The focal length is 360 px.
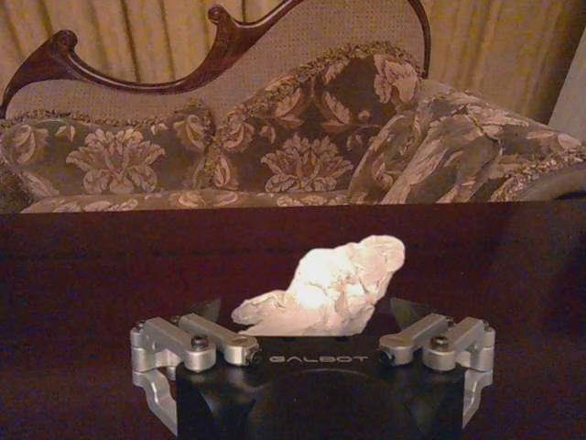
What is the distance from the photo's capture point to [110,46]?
1776 millimetres

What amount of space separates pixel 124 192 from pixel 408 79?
3.426ft

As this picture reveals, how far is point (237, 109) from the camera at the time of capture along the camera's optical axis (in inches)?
47.84

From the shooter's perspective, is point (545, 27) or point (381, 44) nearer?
point (381, 44)

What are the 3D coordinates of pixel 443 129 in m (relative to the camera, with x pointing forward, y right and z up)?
(0.861, 0.374, 0.224)

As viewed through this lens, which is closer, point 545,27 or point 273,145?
point 273,145

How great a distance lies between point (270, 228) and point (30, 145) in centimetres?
120.7

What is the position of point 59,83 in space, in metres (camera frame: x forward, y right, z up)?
(1.337, -0.863, 0.523)

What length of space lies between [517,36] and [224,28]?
1.581m

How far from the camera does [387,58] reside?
3.771 feet

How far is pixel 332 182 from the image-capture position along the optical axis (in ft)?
4.062

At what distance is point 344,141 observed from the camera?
1.210 metres

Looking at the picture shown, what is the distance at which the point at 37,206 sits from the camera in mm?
1183

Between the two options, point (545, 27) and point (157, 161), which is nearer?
point (157, 161)

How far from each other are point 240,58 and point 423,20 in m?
0.703

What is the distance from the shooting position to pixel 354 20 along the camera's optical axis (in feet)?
4.182

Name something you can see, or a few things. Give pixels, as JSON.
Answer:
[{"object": "crumpled scrap", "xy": [320, 289]}]

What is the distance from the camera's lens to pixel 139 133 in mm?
1237
